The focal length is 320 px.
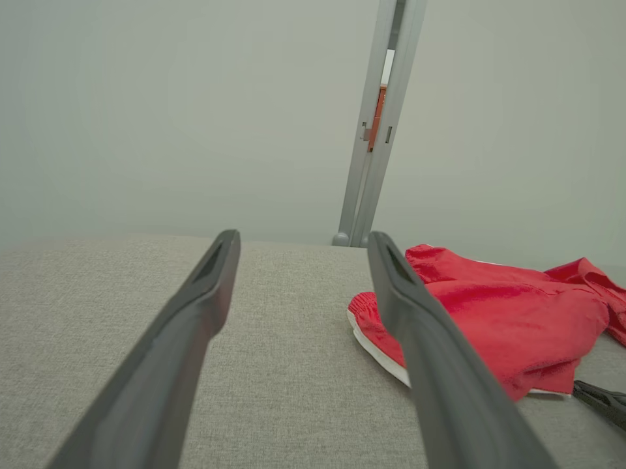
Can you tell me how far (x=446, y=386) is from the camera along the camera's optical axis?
6.4 cm

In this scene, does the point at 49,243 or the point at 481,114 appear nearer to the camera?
the point at 49,243

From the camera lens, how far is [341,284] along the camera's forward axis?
1.221 feet

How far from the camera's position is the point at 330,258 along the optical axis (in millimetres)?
434

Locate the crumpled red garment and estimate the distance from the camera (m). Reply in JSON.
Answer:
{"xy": [501, 319], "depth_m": 0.288}

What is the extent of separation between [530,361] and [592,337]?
0.107 metres

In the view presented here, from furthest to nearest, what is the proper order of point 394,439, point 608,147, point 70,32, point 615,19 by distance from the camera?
1. point 608,147
2. point 615,19
3. point 70,32
4. point 394,439

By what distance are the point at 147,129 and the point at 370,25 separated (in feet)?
1.582

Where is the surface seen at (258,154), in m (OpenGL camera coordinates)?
(-0.116, 0.173, -0.670)

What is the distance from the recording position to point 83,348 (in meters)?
0.247

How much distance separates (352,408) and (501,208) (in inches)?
28.23

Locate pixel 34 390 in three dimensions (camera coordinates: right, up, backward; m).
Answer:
(-0.199, -0.113, -0.211)

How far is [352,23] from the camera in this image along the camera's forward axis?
1.890 feet

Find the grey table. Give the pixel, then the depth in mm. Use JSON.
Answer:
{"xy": [39, 313], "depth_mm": 273}

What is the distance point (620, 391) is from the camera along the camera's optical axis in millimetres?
286

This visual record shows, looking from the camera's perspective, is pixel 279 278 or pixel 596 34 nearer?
pixel 279 278

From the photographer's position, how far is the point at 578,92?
2.201 ft

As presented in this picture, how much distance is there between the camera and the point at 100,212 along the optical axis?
27.23 inches

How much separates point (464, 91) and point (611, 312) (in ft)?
1.589
